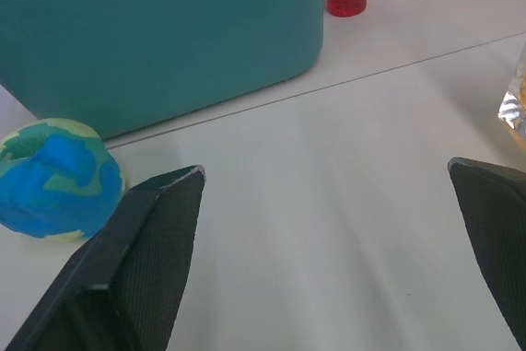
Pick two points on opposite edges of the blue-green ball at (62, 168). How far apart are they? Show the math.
Physical size ≈ 6.6 cm
Edges: (62, 119), (62, 235)
Size in the image = 235 - 119 = 116 px
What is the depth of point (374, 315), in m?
0.166
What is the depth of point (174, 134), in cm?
27.8
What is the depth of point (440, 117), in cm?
25.1
